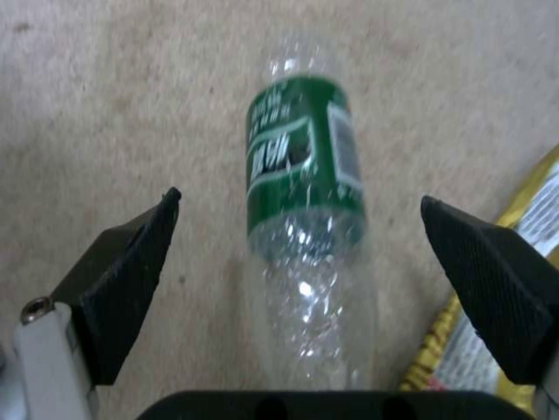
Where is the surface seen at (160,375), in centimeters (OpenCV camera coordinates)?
(-6.2, 6.4, 14.7)

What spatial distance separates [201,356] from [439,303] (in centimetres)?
13.6

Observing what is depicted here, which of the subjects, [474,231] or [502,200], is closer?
[474,231]

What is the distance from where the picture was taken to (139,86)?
22.4 centimetres

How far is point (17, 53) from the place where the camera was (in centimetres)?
23.2

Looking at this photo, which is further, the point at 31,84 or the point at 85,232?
the point at 31,84

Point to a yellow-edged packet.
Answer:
(538, 213)

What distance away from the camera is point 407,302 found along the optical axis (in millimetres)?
162

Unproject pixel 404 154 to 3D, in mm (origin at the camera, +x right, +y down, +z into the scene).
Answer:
(89, -31, 204)

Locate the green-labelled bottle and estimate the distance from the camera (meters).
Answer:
(305, 205), 0.112 meters

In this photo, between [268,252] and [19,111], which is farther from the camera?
[19,111]

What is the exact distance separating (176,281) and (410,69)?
0.222m

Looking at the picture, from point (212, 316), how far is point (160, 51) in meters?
0.178

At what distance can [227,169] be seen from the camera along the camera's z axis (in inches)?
7.77

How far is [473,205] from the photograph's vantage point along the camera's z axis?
19.0cm

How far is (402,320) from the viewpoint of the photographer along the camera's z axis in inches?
6.23

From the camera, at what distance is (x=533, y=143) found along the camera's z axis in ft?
0.704

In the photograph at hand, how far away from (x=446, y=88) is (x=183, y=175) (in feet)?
0.708

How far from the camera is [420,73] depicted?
0.786ft
